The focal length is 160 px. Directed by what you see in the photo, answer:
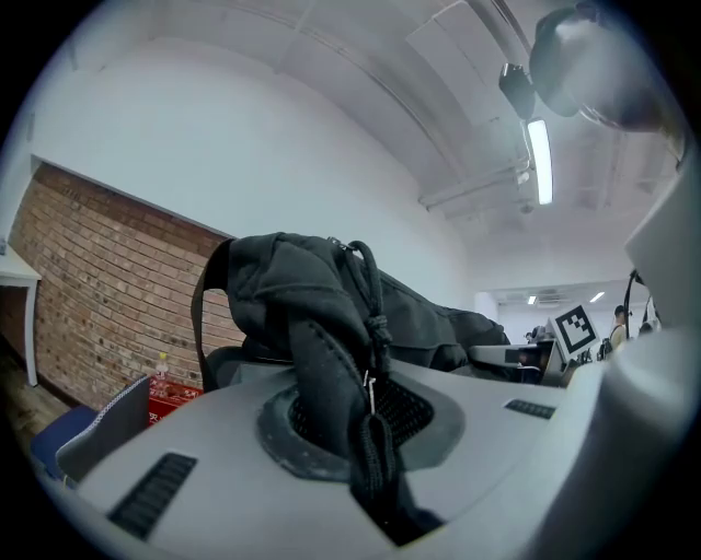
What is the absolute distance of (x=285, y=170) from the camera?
904 millimetres

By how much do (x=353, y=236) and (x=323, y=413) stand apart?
47.34 inches

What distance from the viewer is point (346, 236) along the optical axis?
1173 mm

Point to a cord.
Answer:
[375, 316]

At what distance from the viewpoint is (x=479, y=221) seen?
7.323ft

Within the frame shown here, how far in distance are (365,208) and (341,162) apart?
0.428 m

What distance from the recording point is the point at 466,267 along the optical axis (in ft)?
8.939

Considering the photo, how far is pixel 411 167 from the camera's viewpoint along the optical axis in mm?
1695

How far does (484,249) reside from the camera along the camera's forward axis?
8.368 ft

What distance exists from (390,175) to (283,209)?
122.8cm

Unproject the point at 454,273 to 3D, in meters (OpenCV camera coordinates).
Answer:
(1.617, -0.071, 2.337)

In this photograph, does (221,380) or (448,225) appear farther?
(448,225)

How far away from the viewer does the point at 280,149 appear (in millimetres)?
879

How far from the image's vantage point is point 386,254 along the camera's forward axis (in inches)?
55.75

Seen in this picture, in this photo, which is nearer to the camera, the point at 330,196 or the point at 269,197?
the point at 269,197

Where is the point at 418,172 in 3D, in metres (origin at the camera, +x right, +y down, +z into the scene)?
(0.833, -1.300, 1.725)

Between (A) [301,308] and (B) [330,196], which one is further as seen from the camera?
(B) [330,196]

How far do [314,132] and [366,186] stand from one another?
0.613 metres
